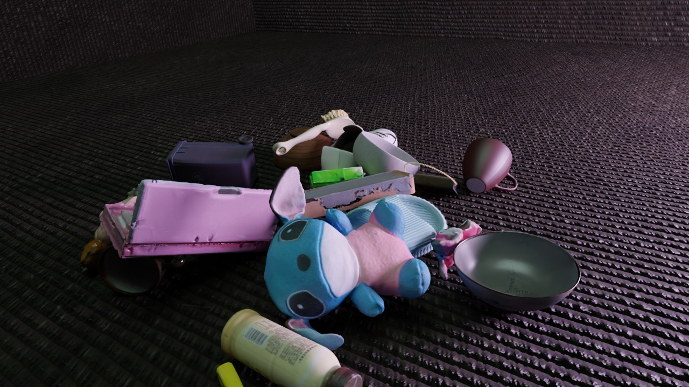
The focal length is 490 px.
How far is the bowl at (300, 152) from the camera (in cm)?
110.4
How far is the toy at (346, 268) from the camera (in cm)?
60.6
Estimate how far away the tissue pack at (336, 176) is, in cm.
91.6
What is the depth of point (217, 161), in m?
0.943
